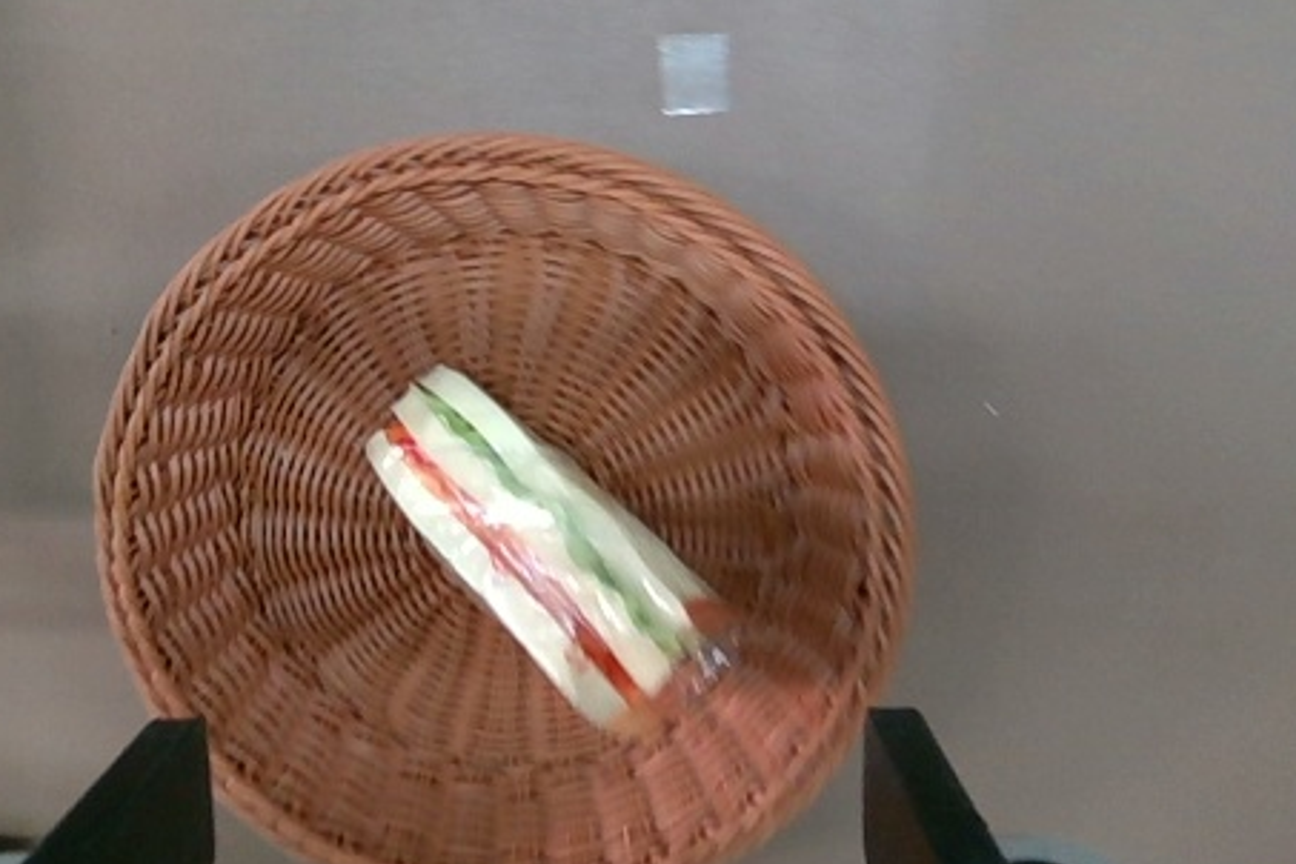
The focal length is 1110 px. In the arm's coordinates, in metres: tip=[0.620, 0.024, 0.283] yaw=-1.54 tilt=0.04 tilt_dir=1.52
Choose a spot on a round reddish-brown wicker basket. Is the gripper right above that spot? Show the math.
Round reddish-brown wicker basket: at (625, 313)
Going straight down, the gripper lands at: (601, 344)
Gap right in the image ≈ 0.008 m
Gap up in the image ≈ 0.013 m
Image right, in the arm's axes = (cos(yaw), sin(yaw)) = (cos(-1.54), sin(-1.54)) = (0.031, -1.000)
Image up, in the arm's axes = (-sin(yaw), cos(yaw)) = (1.000, 0.031)
Move = gap right × image right + gap up × image up = 0.008 × (0.031, -1.000) + 0.013 × (1.000, 0.031) = (0.013, -0.008) m
Goal = tip + move = (0.620, 0.024) + (0.013, -0.008) = (0.633, 0.016) m
Distance to move = √(0.013² + (-0.008)²) = 0.015 m
Lined up (within 0.02 m)? 0.015 < 0.02, so yes
